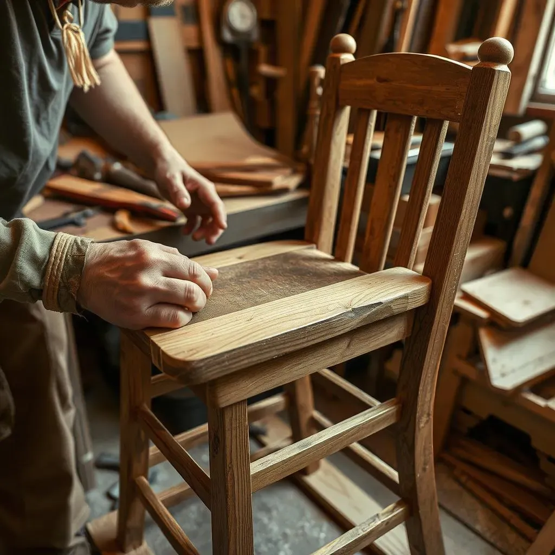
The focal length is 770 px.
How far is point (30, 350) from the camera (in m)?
1.15
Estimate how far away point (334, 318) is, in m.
0.91
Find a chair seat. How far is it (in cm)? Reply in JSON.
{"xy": [278, 307], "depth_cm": 93.0}
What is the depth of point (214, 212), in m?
1.17
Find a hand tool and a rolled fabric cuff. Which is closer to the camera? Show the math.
Hand tool: pixel (111, 197), depth ≈ 130.9 cm
Rolled fabric cuff: pixel (64, 272), depth ≈ 89.7 cm
Comparison: 89.7 < 130.9
Closer to the camera: rolled fabric cuff
